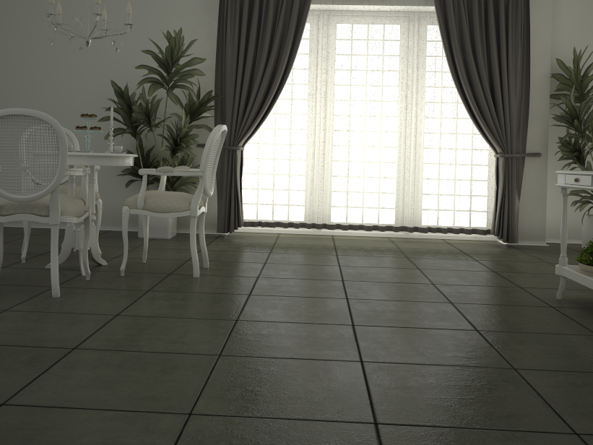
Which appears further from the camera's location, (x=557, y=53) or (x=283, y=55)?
(x=557, y=53)

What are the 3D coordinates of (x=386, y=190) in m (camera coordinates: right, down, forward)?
(0.94, -0.34, 6.73)

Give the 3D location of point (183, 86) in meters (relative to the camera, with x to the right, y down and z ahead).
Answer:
(-1.11, -1.34, 6.18)

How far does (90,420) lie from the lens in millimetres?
2009

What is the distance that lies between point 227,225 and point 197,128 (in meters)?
1.11

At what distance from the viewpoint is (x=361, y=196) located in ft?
22.4

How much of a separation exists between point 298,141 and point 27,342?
14.3 feet

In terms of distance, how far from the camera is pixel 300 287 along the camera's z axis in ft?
13.7

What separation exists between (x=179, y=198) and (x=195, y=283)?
2.04 feet

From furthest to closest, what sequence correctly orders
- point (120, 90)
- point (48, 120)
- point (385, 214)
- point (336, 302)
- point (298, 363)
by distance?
point (385, 214) > point (120, 90) > point (336, 302) > point (48, 120) > point (298, 363)

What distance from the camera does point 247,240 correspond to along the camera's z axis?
6.49 meters

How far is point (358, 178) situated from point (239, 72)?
1.67m

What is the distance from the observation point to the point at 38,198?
140 inches

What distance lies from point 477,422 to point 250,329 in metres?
1.28

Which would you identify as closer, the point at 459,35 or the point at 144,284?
the point at 144,284

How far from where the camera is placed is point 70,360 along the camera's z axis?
2.56 m

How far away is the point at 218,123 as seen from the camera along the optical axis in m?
6.64

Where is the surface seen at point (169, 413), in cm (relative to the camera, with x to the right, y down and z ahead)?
(-41, 60, 209)

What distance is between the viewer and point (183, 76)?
598 cm

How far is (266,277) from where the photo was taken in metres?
4.47

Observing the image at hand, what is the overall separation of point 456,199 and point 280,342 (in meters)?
4.26

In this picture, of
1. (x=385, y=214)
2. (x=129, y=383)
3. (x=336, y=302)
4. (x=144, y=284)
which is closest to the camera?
(x=129, y=383)
